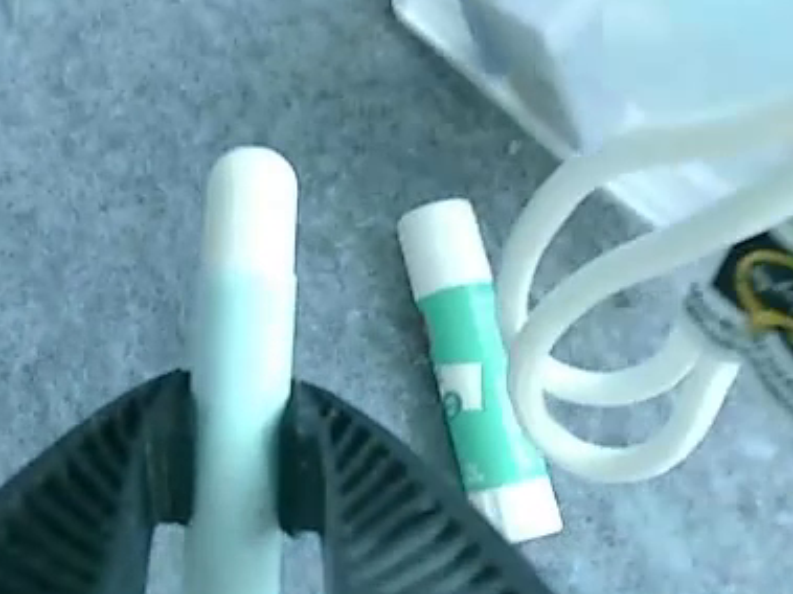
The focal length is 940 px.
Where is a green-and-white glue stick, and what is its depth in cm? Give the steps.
Location: (478, 371)
Endpoints: (427, 203), (522, 539)
Size in pixels = √((522 − 427)² + (539 − 203)²) = 349 px
Actual size ≈ 8.2 cm
Distance from the camera = focal length × actual size ÷ size in pixels = 940 × 8.2 ÷ 349 = 22.1 cm
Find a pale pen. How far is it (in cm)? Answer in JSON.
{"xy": [239, 287], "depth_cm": 11.3}
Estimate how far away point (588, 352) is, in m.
0.252
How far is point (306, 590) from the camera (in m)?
0.216
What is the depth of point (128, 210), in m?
0.240
